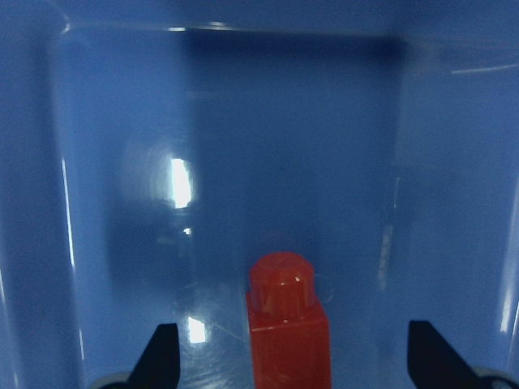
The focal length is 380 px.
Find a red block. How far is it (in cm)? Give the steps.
Location: (285, 325)
Edge pixels: (249, 325), (326, 318)
Size in the image = √((326 - 249)² + (325 - 318)²) = 77 px
True size ≈ 2.9 cm
Distance from the camera = focal length · true size / size in the image = 380 · 2.9 / 77 = 14.3 cm
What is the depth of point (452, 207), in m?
0.169
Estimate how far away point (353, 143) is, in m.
0.156
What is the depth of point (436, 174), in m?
0.165
